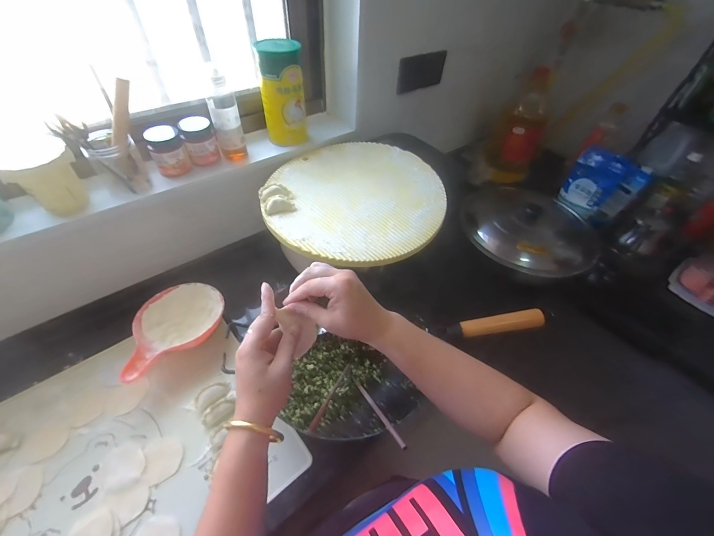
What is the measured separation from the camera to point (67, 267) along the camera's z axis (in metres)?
0.700

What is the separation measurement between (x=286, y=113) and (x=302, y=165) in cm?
11.9

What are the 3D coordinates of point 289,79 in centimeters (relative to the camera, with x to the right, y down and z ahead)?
(-14.7, -41.0, 69.0)

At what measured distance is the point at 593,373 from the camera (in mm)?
901

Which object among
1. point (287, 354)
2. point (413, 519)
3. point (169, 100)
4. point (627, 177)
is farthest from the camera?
point (627, 177)

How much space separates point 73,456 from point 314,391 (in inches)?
16.16

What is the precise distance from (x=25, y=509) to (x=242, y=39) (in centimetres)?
102.1

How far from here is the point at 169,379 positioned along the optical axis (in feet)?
2.012

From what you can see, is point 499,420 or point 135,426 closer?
point 499,420

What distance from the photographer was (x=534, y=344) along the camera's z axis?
3.281 feet

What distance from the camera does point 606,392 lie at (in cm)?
89.4

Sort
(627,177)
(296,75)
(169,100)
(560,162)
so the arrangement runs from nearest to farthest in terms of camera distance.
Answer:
1. (296,75)
2. (169,100)
3. (627,177)
4. (560,162)

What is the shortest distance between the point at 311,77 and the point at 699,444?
1.325m

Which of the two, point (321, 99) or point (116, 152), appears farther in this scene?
point (321, 99)

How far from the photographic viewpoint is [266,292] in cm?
34.9

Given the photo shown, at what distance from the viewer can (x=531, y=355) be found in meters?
1.016

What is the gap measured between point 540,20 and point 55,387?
5.166 feet

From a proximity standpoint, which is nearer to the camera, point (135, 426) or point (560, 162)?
point (135, 426)

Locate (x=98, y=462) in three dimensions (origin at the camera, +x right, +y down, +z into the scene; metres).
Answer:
(-0.428, 0.322, 0.525)

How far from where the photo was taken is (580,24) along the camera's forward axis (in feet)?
2.990

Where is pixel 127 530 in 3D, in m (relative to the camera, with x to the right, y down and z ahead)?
(-0.339, 0.387, 0.468)

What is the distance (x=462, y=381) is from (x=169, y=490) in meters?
0.499

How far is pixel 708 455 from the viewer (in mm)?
752
